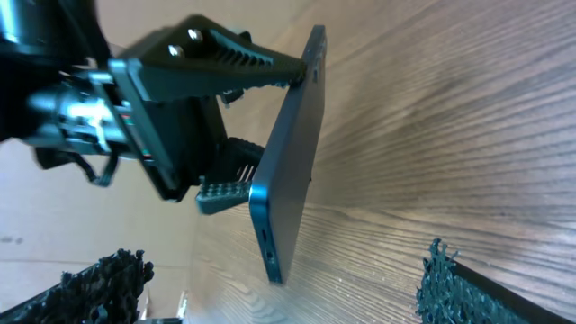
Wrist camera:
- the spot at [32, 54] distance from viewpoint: 179 mm
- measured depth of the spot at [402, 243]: 278 mm
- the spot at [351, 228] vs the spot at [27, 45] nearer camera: The spot at [27, 45]
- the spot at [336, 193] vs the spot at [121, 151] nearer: The spot at [121, 151]
